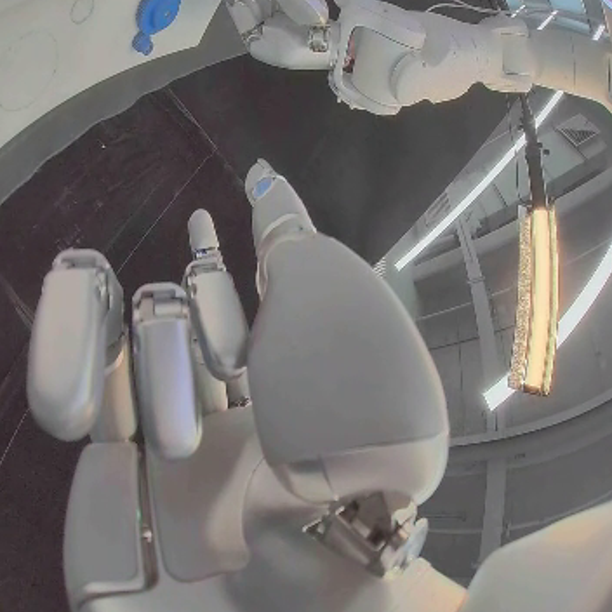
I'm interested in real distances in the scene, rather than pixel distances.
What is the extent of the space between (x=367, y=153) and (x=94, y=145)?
1.177 m

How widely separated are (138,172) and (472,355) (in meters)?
3.247

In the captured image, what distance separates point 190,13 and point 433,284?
3.351 metres

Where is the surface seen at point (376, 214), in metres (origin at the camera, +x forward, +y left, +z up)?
(1.224, -0.393, 0.387)

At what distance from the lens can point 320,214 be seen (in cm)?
118.1

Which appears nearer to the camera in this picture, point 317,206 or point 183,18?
point 183,18

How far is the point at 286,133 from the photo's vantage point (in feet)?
3.047

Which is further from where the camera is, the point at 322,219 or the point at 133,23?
the point at 322,219

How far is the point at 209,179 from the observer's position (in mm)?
901

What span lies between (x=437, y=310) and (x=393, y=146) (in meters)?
2.289

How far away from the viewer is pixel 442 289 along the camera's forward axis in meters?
2.859

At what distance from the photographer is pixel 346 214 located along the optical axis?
1200 mm

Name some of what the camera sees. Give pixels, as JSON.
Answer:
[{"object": "board", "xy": [14, 93]}]

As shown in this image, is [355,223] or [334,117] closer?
[334,117]

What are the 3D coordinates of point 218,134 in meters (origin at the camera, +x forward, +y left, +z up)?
(0.883, 0.382, 0.615)

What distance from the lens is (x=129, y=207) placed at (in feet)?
2.103

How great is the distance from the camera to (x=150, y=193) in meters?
0.699

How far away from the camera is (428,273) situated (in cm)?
293.2
